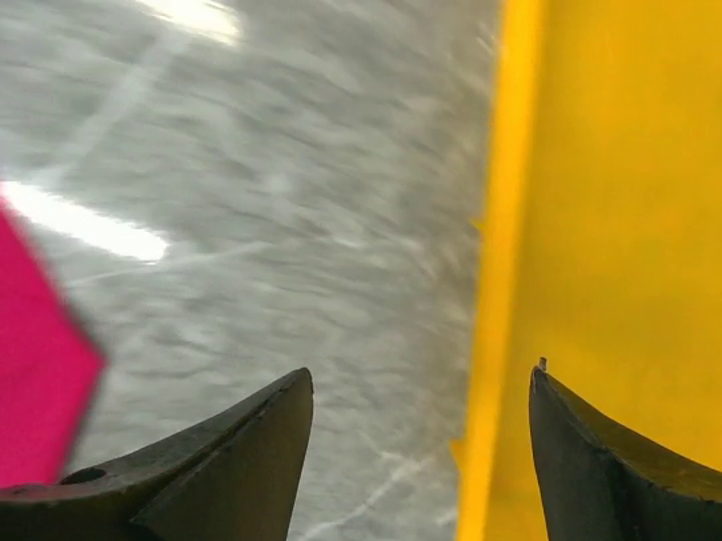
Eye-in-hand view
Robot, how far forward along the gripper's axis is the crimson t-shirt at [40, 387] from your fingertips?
5.1 centimeters.
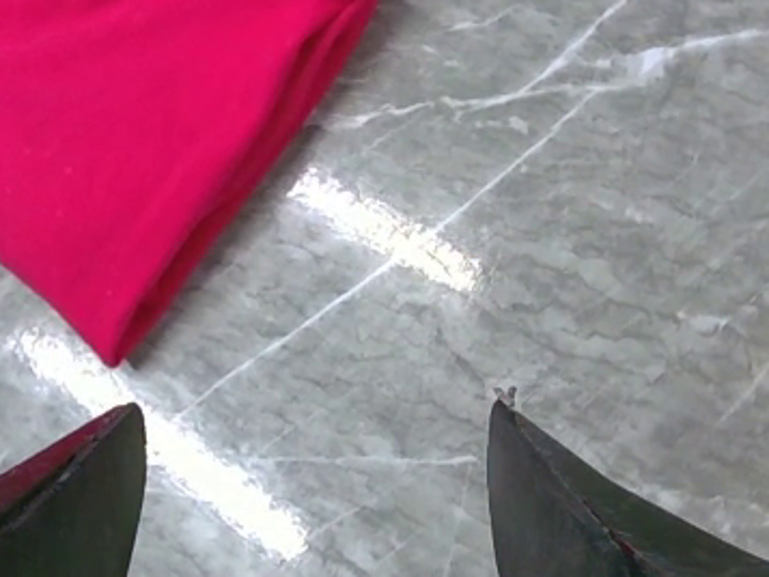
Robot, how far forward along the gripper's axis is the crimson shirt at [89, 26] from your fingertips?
26.1 centimeters.
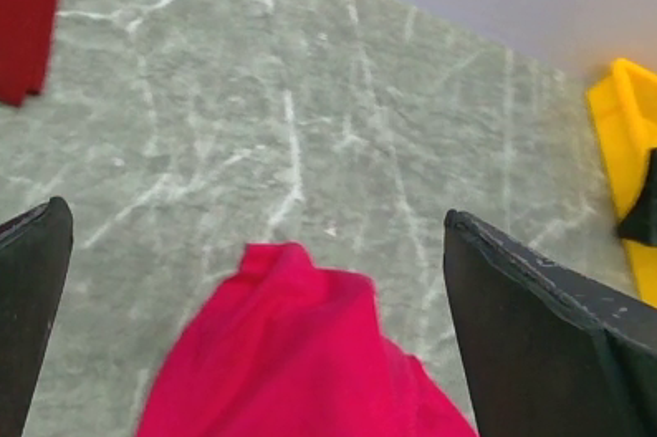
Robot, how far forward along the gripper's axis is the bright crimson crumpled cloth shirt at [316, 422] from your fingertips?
3.2 centimeters.
